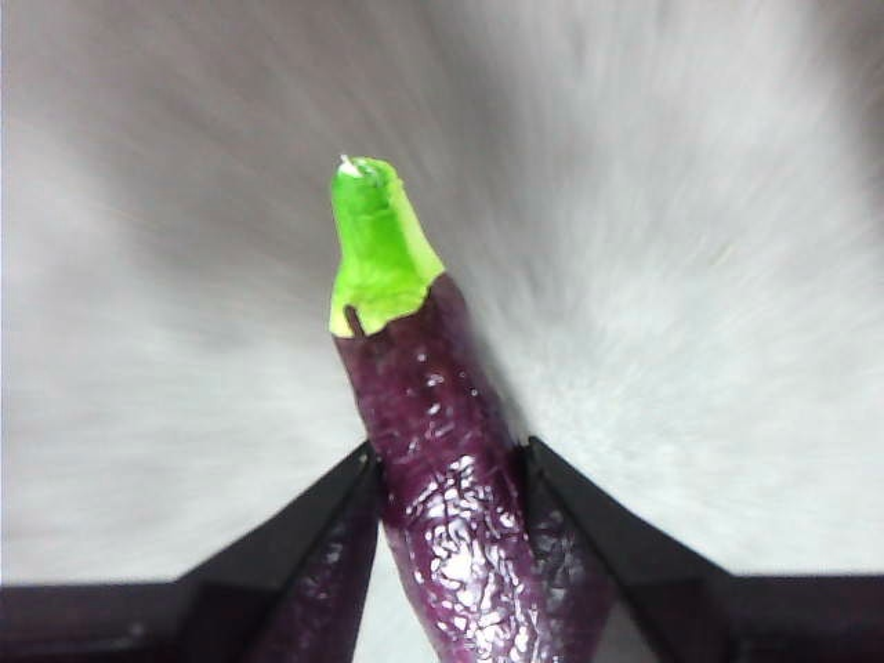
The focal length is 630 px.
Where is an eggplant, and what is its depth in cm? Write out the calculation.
Location: (452, 511)
Opposite edges: (368, 432), (498, 397)
Size in pixels = √((498 - 368)² + (432 - 397)²) = 135 px
Real size ≈ 2.6 cm
Depth = focal length × real size / size in pixels = 630 × 2.6 / 135 = 12.1 cm
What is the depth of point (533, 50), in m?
0.17
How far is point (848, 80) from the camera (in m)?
0.18
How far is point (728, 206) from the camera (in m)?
0.19
